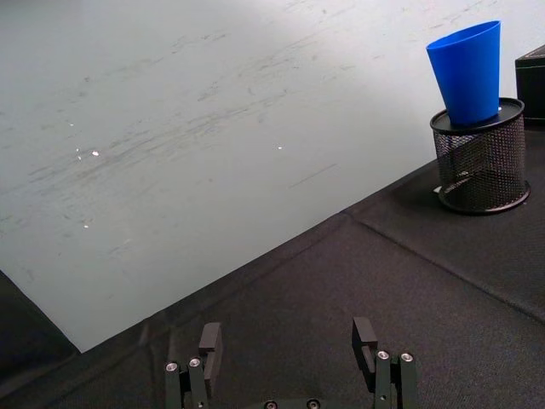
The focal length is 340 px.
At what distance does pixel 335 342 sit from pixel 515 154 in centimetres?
25.3

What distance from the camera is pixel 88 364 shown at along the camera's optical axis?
382 millimetres

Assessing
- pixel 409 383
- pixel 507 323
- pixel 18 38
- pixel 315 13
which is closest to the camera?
pixel 409 383

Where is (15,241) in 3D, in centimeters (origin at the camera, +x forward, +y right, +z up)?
(60.6, -47.1, -7.7)

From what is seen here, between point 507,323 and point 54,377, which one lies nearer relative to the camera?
point 507,323

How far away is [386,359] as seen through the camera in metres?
0.144

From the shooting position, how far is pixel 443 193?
0.393 metres

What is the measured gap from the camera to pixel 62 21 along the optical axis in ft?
1.734

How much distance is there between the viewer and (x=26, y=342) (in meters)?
0.481

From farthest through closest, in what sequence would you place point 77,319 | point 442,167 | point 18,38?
point 77,319 → point 18,38 → point 442,167

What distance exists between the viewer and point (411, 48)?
28.42 inches

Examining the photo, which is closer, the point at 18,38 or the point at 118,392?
the point at 118,392

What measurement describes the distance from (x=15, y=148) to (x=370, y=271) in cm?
60.1

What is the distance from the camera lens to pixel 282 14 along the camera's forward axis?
2.042 feet

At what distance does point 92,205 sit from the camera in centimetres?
62.6

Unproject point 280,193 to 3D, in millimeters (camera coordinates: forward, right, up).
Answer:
(735, 14, 12)

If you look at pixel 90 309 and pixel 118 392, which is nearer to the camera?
pixel 118 392

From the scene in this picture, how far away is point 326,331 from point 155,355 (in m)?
0.188

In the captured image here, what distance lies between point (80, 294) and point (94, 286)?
30mm

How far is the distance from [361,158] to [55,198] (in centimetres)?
62.6

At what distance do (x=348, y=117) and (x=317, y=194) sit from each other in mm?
183

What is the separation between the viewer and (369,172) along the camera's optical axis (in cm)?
78.8

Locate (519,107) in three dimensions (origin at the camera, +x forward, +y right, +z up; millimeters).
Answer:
(321, 237, 88)
